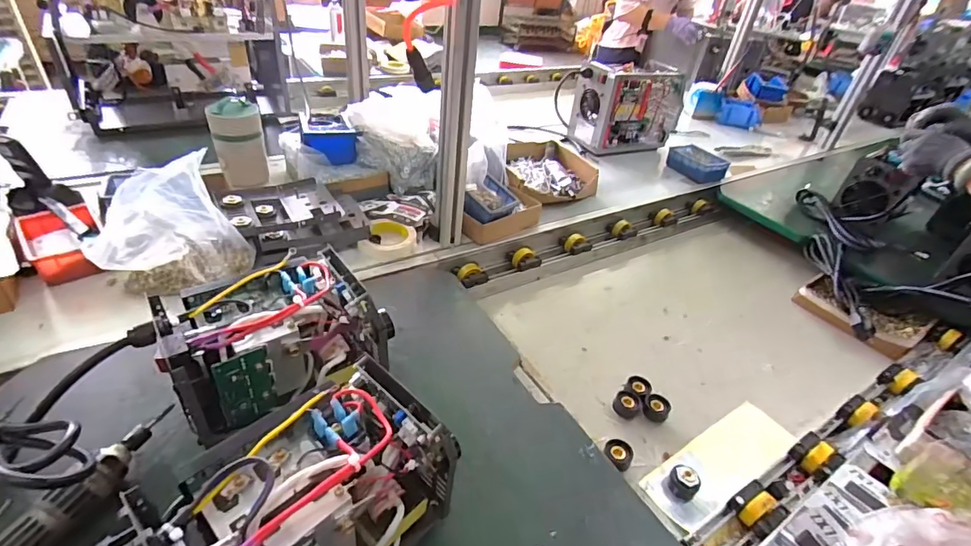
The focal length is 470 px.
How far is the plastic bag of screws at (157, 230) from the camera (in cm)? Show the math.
Opposite edges: (84, 255), (221, 210)
Actual span: about 20.9 cm
Apparent span = sqrt((221 - 84)^2 + (255 - 210)^2) = 144 px
Distance = focal length * actual span / apparent span = 470 * 20.9 / 144 = 68.2 cm
